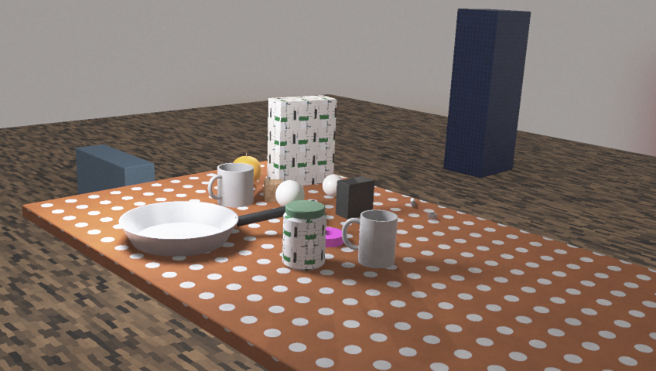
If I'm looking through this camera, how far away is the jar @ (x=304, y=235) in m? No need to be exact.
Answer: about 1.3 metres
Along the viewing direction, how far away is the surface at (x=86, y=360) in m? No need to be exact.
Answer: about 2.2 metres
distance from the ball @ (x=331, y=185) to the jar @ (x=304, y=235) in m? No need to be exact.
Answer: about 0.5 metres
In this image, which is closer: the ball @ (x=331, y=185) or the surface at (x=51, y=370)?
Answer: the ball @ (x=331, y=185)
Measure the box @ (x=301, y=138) to the cube @ (x=271, y=189), straight line. Give it in m. No need to be exact.
Answer: about 0.2 metres
Depth order question: does the surface at (x=212, y=218) come after the box @ (x=301, y=138) going away from the camera? True or false?
Answer: false
Are the camera and the cube @ (x=271, y=189) separated by more than 1 metre? True or false?
Answer: true
